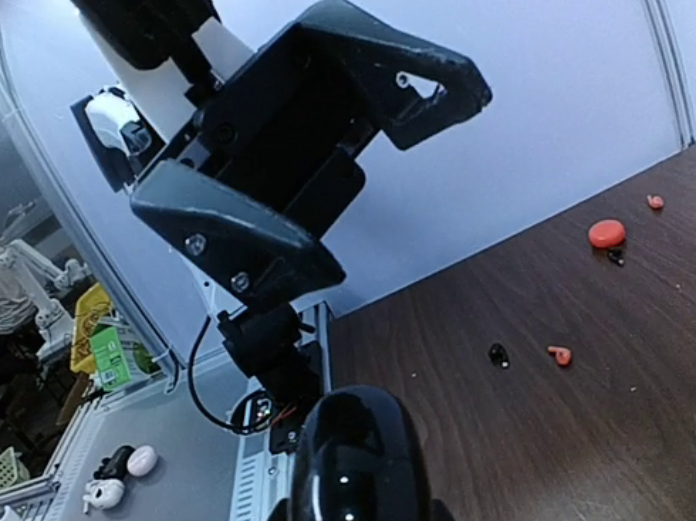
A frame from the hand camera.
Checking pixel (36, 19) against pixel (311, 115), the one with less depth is pixel (311, 115).
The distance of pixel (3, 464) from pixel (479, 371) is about 44.5 inches.
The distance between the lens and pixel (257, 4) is 23.8 inches.
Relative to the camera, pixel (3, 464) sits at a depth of 35.3 inches.
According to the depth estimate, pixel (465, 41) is 25.4 inches from the camera.
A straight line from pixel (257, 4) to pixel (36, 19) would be 14.0 inches long.
